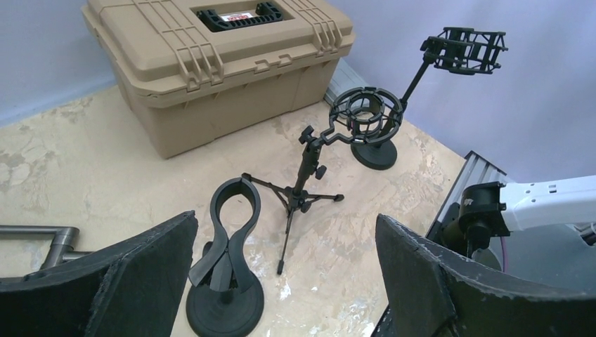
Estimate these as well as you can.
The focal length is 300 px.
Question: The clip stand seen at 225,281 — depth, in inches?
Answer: about 9.6 inches

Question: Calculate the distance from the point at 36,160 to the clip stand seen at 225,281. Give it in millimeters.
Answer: about 479 millimeters

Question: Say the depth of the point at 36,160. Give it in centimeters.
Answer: about 50.4 centimeters

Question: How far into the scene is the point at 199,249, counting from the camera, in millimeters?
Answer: about 477 millimeters

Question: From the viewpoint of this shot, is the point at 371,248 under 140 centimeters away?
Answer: yes

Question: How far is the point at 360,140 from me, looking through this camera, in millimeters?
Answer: about 403 millimeters

